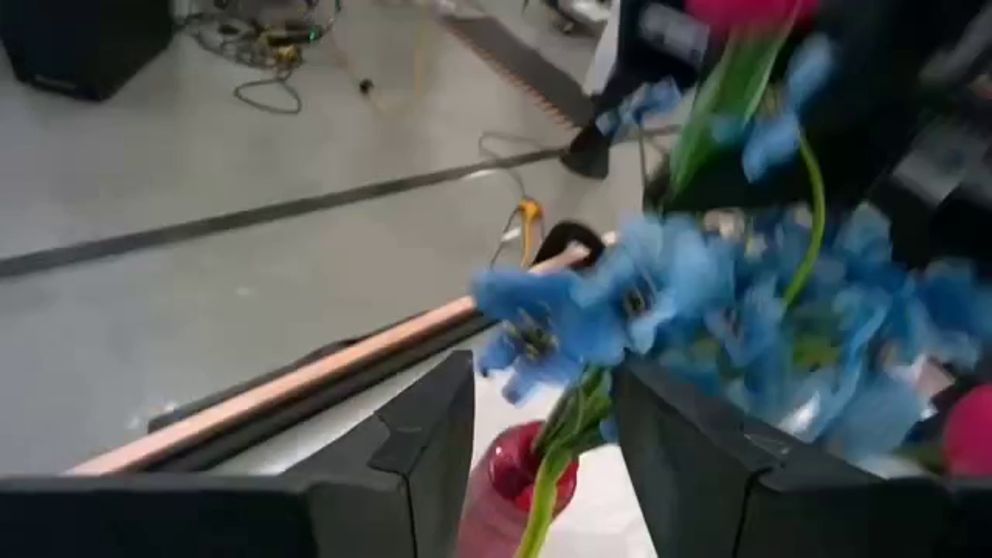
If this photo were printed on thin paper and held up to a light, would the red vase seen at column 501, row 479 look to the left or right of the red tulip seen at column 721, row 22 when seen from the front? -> left
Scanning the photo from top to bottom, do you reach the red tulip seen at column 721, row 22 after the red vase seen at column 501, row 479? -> no
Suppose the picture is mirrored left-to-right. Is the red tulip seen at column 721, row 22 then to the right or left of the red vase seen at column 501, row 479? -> left
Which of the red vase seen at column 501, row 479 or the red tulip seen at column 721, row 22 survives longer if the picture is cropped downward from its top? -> the red vase
